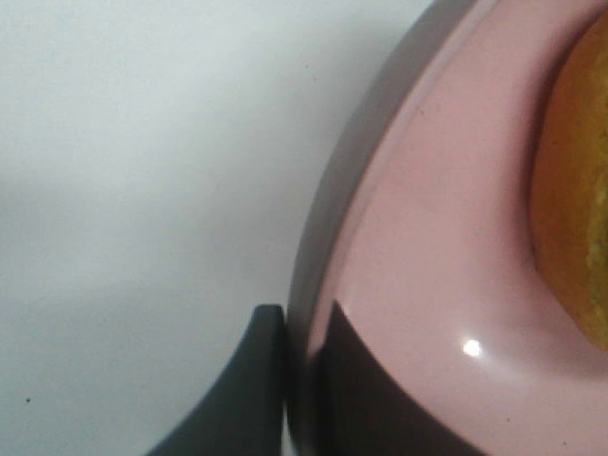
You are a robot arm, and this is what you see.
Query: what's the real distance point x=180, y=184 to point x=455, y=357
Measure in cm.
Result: 11.2 cm.
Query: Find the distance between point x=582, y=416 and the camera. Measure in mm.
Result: 159 mm.
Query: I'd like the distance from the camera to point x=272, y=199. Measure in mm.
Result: 222 mm.
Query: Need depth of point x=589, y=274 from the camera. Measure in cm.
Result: 13.0 cm.
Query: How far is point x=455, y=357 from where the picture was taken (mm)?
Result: 140 mm.
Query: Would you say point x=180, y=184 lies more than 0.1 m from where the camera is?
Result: Yes.
